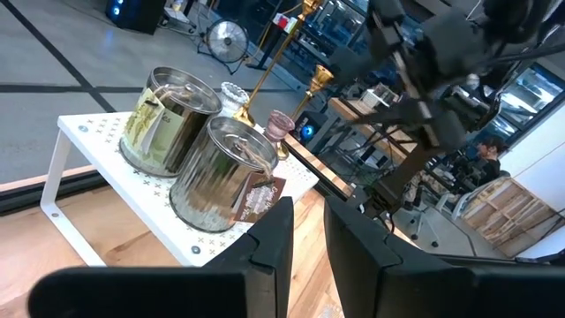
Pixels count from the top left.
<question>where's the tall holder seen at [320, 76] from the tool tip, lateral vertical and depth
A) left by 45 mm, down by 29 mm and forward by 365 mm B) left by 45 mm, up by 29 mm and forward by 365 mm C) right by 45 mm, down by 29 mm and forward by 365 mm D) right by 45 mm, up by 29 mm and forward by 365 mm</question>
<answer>D</answer>
